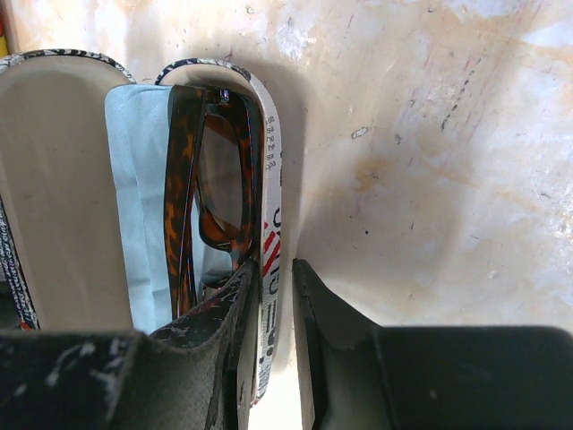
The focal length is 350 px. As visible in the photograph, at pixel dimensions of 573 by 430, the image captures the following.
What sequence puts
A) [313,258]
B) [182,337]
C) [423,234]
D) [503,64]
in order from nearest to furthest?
[182,337] → [503,64] → [423,234] → [313,258]

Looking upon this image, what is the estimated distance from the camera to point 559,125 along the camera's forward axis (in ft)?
0.306

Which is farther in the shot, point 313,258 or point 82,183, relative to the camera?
point 313,258

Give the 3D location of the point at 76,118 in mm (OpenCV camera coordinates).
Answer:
(-68, -32, 112)

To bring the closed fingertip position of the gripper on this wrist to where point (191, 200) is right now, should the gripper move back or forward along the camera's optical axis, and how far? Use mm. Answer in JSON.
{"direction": "back", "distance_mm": 20}

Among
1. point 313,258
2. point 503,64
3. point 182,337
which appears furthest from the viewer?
point 313,258

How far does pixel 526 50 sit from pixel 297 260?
0.333ft

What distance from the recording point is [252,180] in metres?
0.136

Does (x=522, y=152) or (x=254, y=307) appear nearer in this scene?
(x=522, y=152)

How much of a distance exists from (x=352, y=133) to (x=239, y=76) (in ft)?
0.142

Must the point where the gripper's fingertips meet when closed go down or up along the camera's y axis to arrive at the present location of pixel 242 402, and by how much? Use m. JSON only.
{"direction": "down", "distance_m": 0.030}

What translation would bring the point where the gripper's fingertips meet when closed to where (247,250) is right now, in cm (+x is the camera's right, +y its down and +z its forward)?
(-1.2, -0.7, -0.5)

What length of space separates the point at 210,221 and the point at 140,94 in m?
0.054

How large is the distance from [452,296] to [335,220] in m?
0.050

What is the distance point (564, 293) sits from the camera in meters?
0.106

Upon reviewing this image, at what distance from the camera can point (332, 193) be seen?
0.133 meters

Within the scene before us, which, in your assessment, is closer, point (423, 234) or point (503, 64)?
point (503, 64)

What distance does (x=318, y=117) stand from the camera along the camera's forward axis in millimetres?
126

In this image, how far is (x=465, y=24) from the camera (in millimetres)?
96

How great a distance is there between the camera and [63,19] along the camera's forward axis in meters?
0.175

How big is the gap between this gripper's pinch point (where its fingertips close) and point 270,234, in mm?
22

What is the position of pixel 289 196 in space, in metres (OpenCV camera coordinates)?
(0.001, -0.009, 0.143)

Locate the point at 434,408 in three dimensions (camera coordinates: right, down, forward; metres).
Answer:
(0.013, 0.016, 0.030)

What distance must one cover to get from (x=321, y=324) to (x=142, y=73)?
5.60 inches

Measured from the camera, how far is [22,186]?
0.335ft

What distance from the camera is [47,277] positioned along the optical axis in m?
0.118

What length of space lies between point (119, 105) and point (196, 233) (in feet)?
0.179
